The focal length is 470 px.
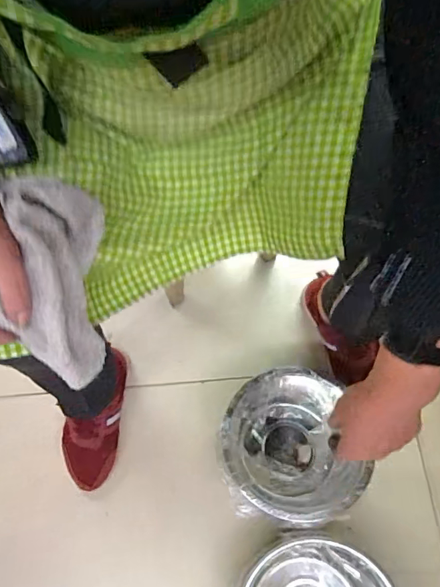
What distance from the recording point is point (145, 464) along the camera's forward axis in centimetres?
78.0

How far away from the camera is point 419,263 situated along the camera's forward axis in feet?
1.322

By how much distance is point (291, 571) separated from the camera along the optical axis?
2.315 feet

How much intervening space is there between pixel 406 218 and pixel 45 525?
72.6 centimetres

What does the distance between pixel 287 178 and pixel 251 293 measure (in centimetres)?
56.8

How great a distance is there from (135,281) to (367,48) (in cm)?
31.2

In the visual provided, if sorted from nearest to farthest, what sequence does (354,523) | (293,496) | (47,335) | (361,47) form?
(47,335)
(361,47)
(293,496)
(354,523)

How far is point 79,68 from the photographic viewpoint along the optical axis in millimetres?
392

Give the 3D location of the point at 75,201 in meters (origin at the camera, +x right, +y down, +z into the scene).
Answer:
(-0.118, -0.075, 0.375)

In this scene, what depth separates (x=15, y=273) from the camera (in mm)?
358

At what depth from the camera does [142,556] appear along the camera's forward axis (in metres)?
0.735

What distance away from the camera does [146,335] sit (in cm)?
85.5

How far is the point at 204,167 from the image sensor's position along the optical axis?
1.594 ft

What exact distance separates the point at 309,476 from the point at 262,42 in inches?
23.24

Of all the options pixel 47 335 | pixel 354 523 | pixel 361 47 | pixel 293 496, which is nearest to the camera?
pixel 47 335

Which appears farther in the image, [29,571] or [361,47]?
[29,571]

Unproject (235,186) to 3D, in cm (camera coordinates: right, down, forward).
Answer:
(1.4, -10.8, 48.1)

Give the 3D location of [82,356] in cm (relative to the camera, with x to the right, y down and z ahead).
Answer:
(-12.8, 5.9, 42.2)

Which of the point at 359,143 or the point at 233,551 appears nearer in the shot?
the point at 359,143

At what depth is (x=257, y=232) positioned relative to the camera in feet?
1.765

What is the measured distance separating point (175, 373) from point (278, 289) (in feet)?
0.850

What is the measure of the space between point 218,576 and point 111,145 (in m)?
0.647

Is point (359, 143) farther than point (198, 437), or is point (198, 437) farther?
point (198, 437)
